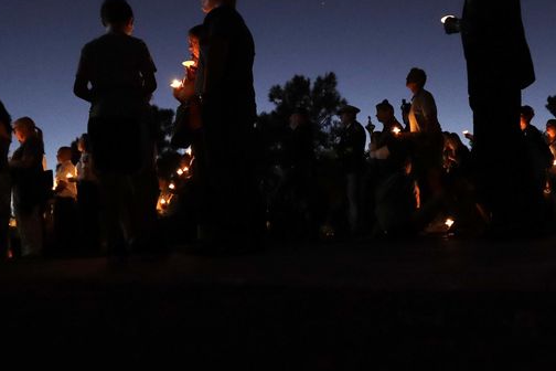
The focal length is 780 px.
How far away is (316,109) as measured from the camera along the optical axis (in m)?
55.9

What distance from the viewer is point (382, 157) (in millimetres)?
8700

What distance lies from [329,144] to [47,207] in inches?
1621

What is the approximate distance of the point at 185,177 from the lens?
14.2 meters

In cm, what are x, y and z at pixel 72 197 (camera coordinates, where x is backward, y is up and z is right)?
(-1242, -17, -314)

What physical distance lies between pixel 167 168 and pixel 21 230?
14.5 ft

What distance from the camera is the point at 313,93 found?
56239 millimetres

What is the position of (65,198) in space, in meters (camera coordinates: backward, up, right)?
(-12.39, -0.18, -3.23)

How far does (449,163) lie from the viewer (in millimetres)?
9642

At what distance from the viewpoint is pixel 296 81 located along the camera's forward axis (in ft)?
187

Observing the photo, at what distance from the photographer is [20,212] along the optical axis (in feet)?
33.8

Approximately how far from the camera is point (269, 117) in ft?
180

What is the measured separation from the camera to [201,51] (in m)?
5.79

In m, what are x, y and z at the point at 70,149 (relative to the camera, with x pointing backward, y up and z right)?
(-12.68, 0.58, -3.25)
